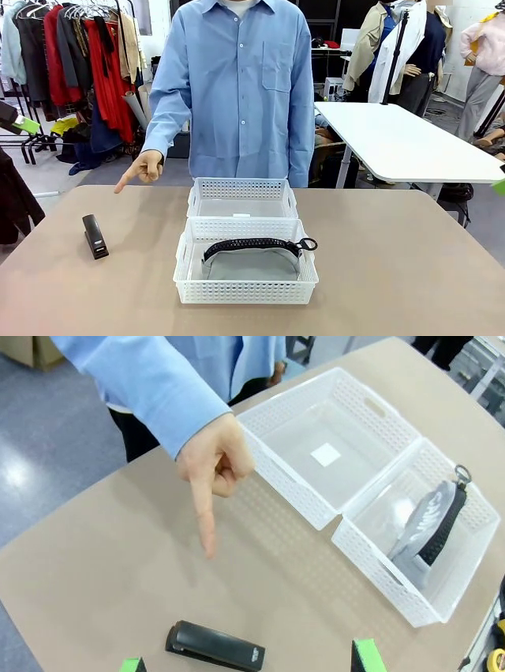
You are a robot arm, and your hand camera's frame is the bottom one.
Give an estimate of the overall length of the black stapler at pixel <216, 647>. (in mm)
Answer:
117 millimeters.
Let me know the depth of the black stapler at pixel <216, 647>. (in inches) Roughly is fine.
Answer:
16 inches.
